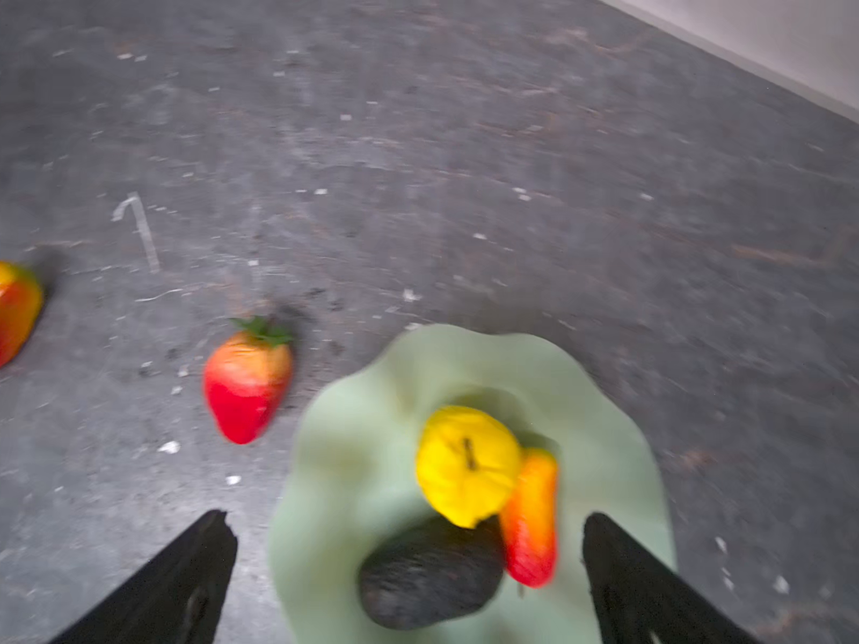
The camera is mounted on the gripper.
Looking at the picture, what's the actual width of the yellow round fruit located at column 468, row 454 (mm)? 57 millimeters.
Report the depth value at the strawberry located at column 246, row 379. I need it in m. 0.23 meters.
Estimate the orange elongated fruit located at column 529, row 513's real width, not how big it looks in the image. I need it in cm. 3 centimeters.
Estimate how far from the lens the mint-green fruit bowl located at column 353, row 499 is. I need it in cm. 24 centimeters.
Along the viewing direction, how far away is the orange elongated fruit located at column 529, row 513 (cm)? 21 centimeters.
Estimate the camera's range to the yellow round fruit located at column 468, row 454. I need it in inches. 8 inches.
